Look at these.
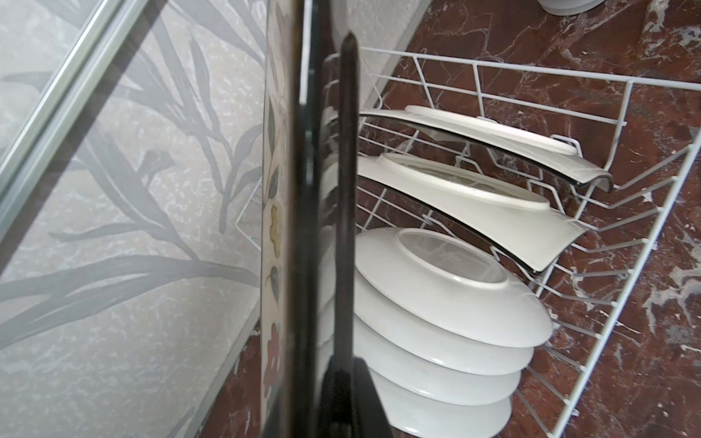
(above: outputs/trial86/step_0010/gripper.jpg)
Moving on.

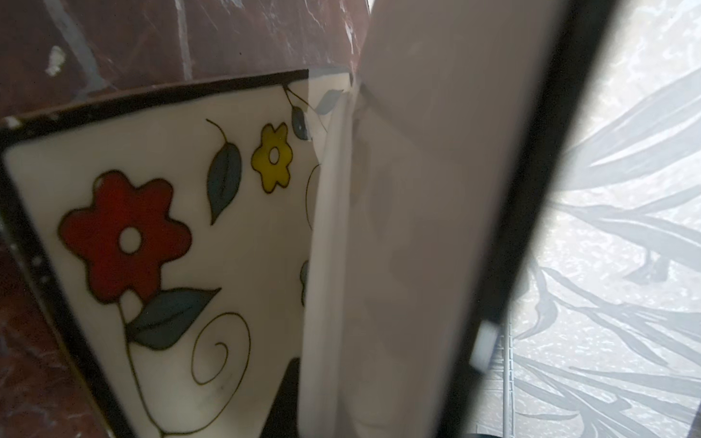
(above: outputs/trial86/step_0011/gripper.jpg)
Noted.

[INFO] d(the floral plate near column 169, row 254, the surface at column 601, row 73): 15.6 inches
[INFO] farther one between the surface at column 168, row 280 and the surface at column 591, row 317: The surface at column 591, row 317
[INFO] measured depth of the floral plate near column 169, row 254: 4.5 inches
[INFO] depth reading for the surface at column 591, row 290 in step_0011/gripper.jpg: 18.0 inches
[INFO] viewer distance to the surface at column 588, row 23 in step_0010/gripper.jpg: 17.4 inches
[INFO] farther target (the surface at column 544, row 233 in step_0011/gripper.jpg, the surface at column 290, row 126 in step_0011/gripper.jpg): The surface at column 544, row 233 in step_0011/gripper.jpg
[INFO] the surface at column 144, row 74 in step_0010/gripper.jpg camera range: 14.1 inches
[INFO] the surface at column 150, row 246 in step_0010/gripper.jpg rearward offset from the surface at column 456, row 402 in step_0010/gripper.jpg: 7.2 inches
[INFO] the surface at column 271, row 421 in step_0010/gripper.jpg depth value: 2.6 inches
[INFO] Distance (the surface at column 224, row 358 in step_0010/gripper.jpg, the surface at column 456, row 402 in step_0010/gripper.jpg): 19.4 inches
